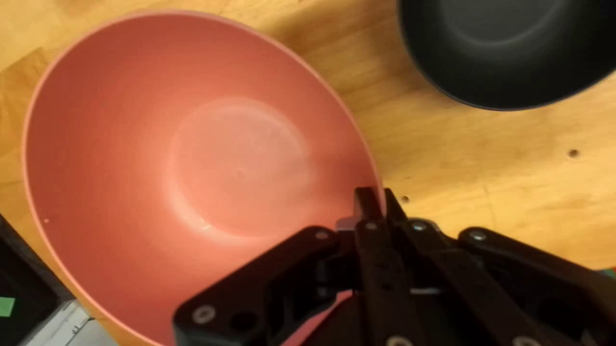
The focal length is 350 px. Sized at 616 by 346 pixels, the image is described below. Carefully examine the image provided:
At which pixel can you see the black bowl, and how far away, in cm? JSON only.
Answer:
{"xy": [505, 71], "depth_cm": 29.4}

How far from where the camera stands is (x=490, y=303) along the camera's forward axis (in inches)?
3.20

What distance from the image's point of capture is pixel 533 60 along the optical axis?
0.289 m

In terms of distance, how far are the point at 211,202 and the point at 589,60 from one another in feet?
0.954

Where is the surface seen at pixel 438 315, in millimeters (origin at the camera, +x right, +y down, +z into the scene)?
(32, 35, 87)

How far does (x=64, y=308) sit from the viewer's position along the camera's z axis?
1.904m

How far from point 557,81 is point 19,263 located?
7.476 ft

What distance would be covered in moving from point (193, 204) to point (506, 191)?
0.309 meters

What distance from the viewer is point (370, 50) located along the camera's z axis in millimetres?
326

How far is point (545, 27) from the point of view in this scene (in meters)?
0.288

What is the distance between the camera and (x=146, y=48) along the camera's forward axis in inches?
6.19

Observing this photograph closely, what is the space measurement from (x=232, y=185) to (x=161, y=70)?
0.292ft

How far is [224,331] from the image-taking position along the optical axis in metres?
0.082

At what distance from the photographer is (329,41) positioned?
0.328 metres

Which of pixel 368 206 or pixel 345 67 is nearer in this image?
pixel 368 206

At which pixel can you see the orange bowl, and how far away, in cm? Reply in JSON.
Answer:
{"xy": [231, 158], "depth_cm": 23.3}

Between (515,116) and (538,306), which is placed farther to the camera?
(515,116)

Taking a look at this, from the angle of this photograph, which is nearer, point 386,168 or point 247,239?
point 247,239

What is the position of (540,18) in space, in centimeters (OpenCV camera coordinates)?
(18.9, -12.8, 28.8)
